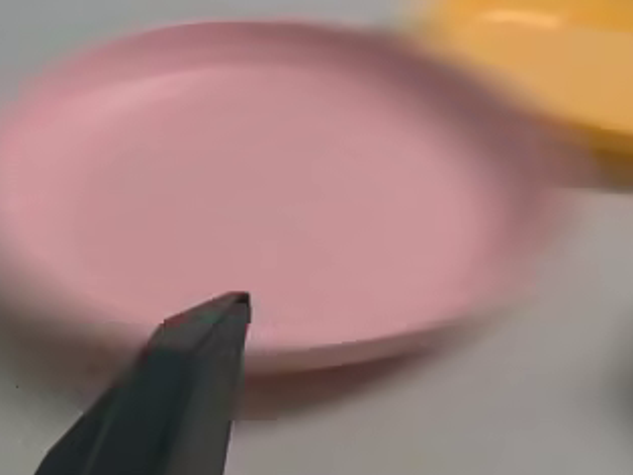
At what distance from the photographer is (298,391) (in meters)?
0.216

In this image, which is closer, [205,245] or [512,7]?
[205,245]

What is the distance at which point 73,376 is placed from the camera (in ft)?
0.737

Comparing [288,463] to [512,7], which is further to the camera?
[512,7]

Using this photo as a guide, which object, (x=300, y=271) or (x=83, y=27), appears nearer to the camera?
(x=300, y=271)

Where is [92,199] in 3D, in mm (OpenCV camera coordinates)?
(-74, -12, 276)

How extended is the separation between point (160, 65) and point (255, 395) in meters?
0.163

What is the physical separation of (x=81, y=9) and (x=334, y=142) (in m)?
0.170

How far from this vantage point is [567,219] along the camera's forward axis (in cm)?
27.2

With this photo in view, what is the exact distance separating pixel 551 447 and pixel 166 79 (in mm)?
209

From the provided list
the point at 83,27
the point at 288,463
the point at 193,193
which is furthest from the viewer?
the point at 83,27

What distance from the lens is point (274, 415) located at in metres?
0.210

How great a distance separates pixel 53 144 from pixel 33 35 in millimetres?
112

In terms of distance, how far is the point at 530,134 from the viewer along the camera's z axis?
0.281 meters

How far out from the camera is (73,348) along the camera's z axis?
0.232m

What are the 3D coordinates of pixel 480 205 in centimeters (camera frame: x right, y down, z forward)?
(5.6, -1.1, 26.9)

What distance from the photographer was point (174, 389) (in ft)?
0.316

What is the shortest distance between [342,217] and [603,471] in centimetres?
11.9

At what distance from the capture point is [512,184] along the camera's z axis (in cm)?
27.0

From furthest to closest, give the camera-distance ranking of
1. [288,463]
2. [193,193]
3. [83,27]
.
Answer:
1. [83,27]
2. [193,193]
3. [288,463]

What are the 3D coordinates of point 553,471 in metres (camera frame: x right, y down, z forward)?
(0.059, 0.059, 0.191)

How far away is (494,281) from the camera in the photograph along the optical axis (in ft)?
0.748

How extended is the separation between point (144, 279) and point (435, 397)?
0.093 metres
